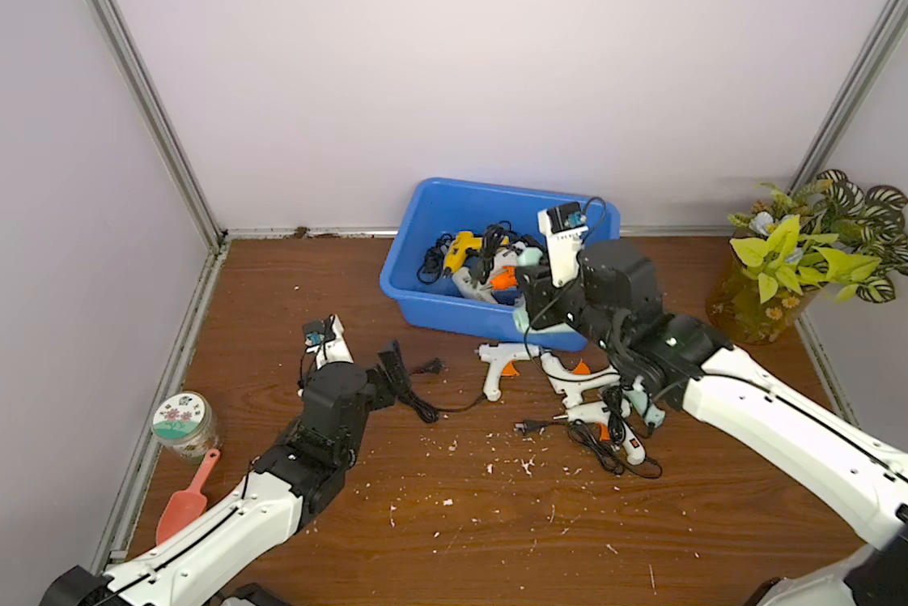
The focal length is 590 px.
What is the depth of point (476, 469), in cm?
91.8
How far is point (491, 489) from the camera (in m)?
0.90
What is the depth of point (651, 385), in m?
0.55
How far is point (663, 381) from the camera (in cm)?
54.7
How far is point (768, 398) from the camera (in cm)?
50.0
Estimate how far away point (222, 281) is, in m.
1.19
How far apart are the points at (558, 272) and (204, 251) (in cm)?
90.4
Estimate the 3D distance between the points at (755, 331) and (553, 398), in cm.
39.3
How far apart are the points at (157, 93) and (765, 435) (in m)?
1.05
